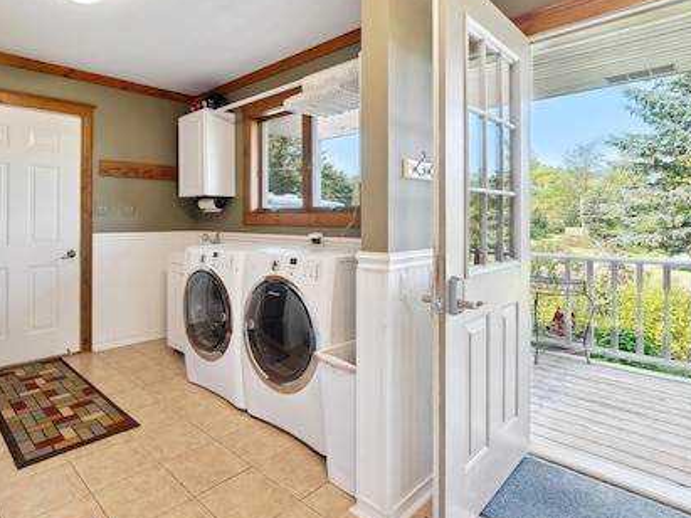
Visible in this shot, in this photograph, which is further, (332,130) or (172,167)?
(172,167)

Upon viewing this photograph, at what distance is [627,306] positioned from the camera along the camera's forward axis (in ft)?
14.1

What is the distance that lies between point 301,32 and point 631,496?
2967 millimetres

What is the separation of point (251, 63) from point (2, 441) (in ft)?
9.67

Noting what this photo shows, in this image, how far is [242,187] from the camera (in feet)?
11.7

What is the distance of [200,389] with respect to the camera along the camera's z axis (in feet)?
9.09

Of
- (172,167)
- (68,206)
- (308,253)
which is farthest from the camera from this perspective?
(172,167)

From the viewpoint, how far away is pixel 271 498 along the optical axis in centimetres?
178

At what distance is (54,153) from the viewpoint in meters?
3.02

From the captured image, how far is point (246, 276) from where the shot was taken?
2.37m

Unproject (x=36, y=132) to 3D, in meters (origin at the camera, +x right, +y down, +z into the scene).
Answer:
(-2.48, -1.02, 2.90)

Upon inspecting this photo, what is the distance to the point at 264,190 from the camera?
352cm

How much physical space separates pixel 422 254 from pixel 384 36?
2.89 ft

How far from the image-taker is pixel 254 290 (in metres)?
2.31

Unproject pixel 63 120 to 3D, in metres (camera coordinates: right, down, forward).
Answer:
(-2.35, -1.15, 3.04)

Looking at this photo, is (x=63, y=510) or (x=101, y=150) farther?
(x=101, y=150)

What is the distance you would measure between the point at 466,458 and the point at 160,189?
3.35 metres

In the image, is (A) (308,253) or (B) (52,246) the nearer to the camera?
(A) (308,253)

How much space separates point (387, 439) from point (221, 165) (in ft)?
8.82

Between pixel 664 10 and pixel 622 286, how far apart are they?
112 inches

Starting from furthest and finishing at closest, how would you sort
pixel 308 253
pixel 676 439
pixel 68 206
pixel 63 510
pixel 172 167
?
pixel 172 167 → pixel 68 206 → pixel 676 439 → pixel 308 253 → pixel 63 510

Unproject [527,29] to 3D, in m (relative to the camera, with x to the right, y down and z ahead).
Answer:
(0.84, -1.10, 2.07)

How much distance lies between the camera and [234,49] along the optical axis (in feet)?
9.34
